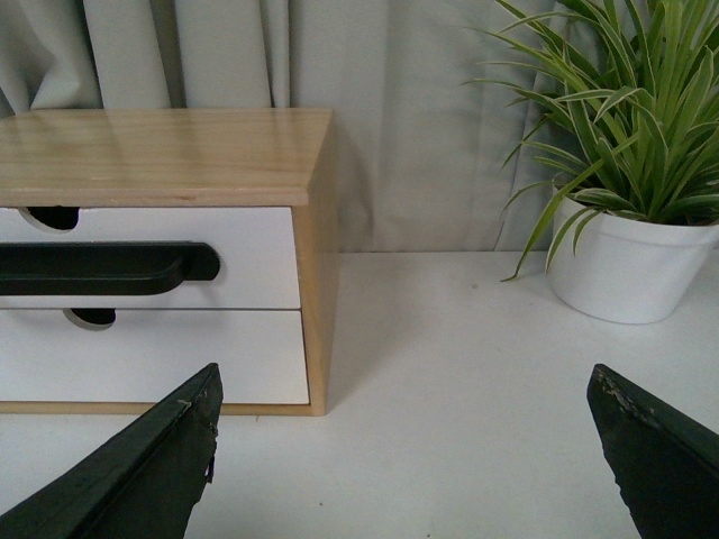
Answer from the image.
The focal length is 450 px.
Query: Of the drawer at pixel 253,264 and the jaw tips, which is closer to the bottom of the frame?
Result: The jaw tips
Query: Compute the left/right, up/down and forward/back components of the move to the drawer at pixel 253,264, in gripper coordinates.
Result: 81 mm to the left, 77 mm down and 192 mm forward
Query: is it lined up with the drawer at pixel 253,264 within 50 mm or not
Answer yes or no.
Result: No
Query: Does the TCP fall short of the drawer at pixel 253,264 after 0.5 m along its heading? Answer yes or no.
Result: No
